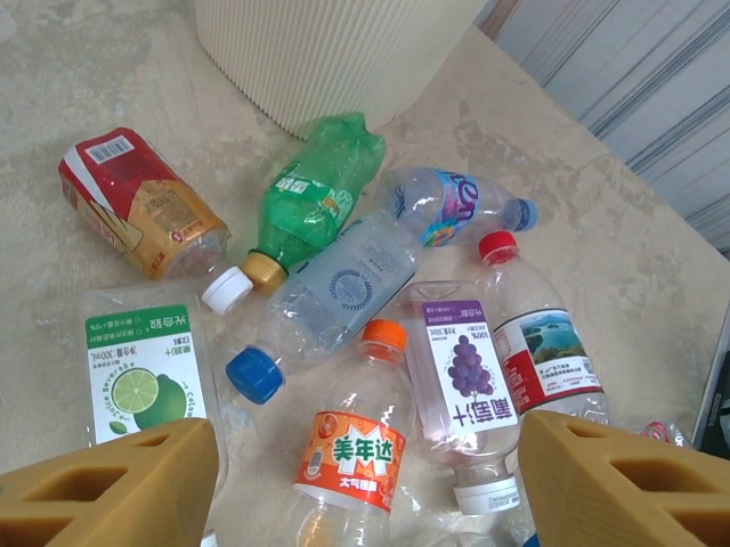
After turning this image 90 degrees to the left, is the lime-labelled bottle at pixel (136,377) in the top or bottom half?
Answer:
Bottom
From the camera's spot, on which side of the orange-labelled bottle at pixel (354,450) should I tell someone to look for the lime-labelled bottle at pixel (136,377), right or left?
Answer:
Left
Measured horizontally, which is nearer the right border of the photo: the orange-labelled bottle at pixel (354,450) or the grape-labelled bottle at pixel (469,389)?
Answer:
The grape-labelled bottle
